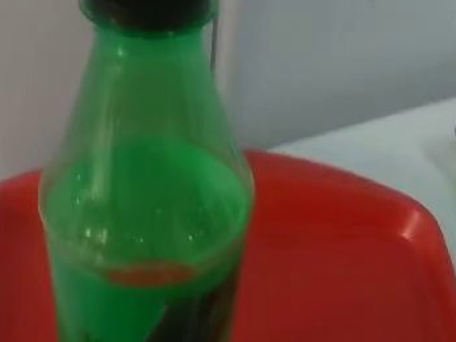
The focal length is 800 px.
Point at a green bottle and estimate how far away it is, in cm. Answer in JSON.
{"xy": [146, 184], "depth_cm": 21.0}
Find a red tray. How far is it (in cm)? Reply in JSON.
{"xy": [354, 333], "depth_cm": 39.5}
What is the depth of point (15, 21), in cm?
39.4
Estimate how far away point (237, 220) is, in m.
0.228
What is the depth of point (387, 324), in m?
0.400
